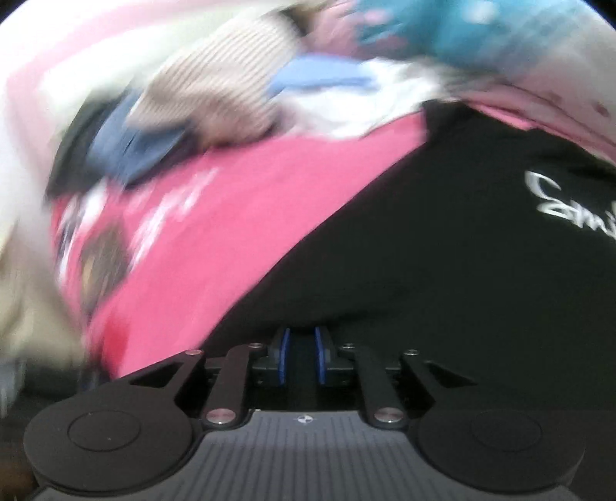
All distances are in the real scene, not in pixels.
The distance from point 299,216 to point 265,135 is 0.241 m.
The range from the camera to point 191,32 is 0.765 m.
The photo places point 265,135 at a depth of 0.411 m.
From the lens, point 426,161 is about 0.257 m away.
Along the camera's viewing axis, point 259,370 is 0.084 m out.
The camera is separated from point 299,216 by 0.238 m.
